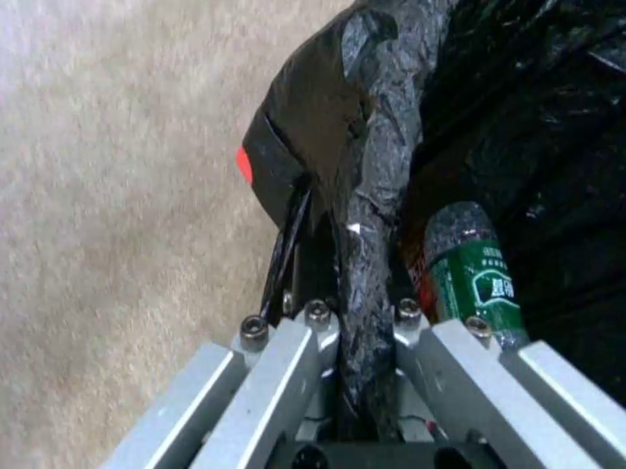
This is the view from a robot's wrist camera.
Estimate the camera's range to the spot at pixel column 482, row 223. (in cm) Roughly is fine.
22 cm or so.
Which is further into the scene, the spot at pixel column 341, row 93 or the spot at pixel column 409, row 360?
Probably the spot at pixel column 341, row 93.
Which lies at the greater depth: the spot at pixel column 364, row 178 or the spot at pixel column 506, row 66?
The spot at pixel column 506, row 66 is further away.
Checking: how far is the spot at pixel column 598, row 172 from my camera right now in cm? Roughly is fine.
18 cm.
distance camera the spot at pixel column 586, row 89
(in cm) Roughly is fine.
17 cm, roughly.
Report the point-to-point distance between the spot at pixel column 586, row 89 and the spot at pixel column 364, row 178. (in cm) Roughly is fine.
That's roughly 16 cm.
